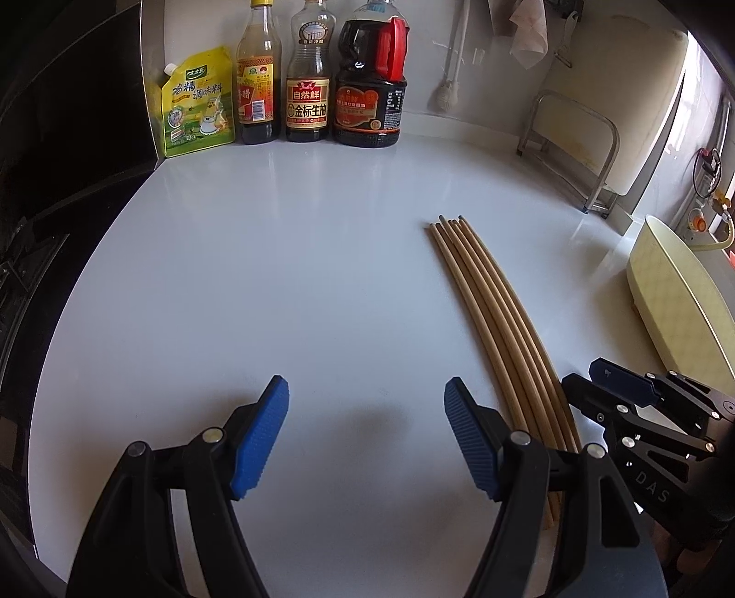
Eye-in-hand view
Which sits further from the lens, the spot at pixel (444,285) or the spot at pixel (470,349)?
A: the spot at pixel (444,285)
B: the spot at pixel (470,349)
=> A
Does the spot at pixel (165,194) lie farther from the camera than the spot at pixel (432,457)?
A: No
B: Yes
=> B
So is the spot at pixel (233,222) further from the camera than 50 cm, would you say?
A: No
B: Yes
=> A
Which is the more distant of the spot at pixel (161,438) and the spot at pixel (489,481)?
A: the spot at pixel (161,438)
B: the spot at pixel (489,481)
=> A
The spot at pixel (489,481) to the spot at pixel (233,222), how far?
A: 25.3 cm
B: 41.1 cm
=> A
